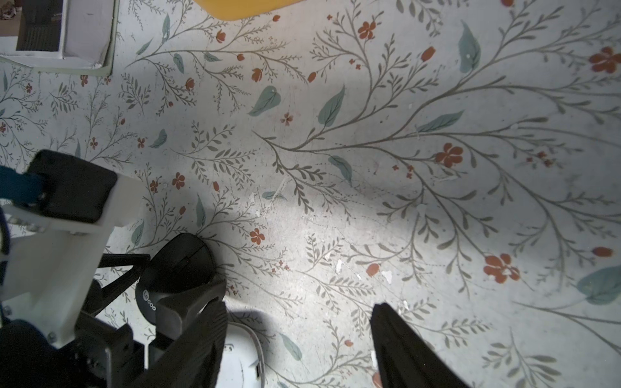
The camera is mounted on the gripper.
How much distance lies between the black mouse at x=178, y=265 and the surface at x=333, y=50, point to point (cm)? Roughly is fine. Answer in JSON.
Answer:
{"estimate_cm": 22}
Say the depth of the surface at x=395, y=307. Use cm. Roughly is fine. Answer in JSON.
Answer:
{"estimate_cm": 17}
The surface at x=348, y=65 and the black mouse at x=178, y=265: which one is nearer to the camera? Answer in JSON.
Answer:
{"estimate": "surface at x=348, y=65"}
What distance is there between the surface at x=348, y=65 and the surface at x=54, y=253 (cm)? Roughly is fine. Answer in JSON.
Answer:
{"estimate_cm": 22}
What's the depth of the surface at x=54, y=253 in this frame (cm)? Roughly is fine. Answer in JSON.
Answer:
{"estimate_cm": 12}
